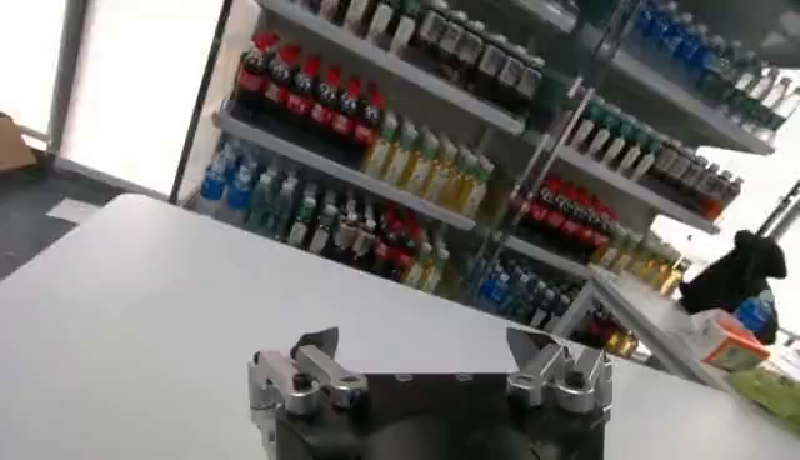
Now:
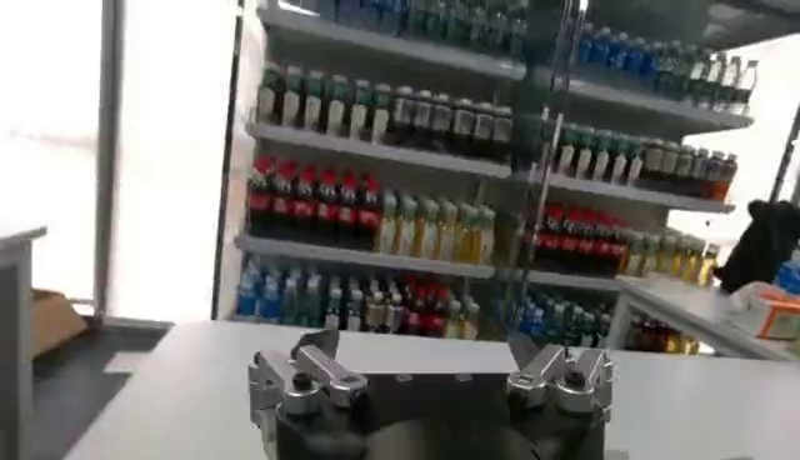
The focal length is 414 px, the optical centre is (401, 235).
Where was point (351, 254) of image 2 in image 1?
[335, 167]
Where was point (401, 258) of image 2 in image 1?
[386, 185]
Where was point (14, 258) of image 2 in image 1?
out of view
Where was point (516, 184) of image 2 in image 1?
[524, 144]
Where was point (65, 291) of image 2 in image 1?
[15, 117]
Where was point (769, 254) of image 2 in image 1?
[738, 285]
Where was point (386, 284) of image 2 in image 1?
[364, 207]
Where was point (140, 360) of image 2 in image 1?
[87, 215]
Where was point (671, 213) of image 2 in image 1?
[659, 217]
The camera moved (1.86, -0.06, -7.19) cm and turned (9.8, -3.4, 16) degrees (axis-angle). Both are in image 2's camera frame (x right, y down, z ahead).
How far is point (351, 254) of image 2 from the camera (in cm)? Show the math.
Same point in image 1: (335, 167)
Lens distortion: small
Without the rotation = (335, 167) rotated by (-9.8, 3.4, -16) degrees = (354, 255)
Disparity in x = 354 - 351 = 3 px, too small to triangulate
Depth by eye ≈ 137.0 cm
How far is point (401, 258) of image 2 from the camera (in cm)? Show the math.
Same point in image 1: (386, 185)
Lens distortion: small
Without the rotation = (386, 185) rotated by (-9.8, 3.4, -16) degrees = (407, 258)
Disparity in x = 407 - 401 = 6 px, too small to triangulate
Depth by eye ≈ 141.0 cm
